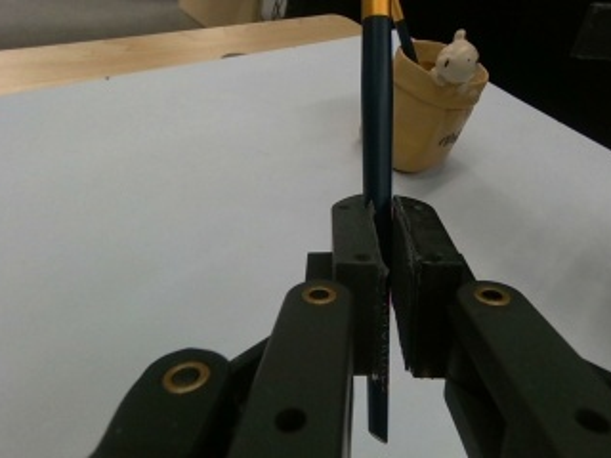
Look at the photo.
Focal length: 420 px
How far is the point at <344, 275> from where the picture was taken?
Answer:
0.077 meters
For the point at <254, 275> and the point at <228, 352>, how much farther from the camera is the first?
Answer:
0.033 meters
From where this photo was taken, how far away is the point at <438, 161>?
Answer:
0.322 meters
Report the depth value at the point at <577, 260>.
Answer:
0.292 meters
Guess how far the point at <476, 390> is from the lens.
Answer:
0.070 meters
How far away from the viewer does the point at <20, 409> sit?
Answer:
0.162 meters
